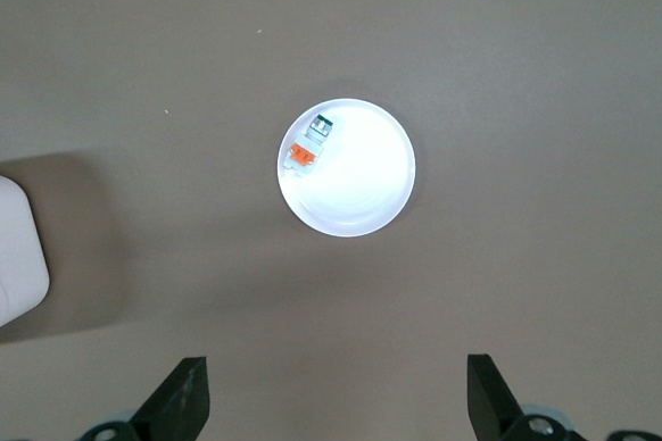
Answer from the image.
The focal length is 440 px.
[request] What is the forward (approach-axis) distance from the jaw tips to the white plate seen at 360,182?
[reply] 44.4 cm.
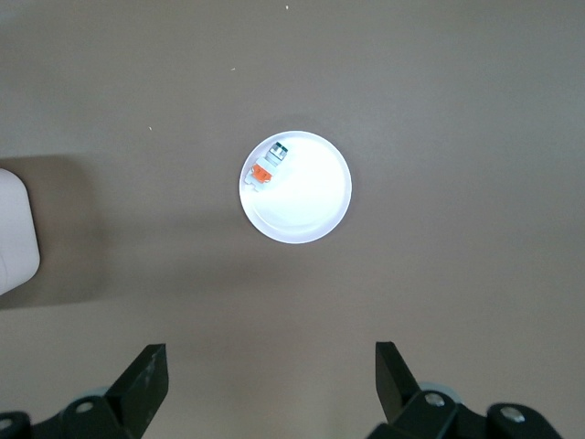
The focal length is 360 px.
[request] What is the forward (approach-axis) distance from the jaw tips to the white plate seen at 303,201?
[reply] 43.8 cm.
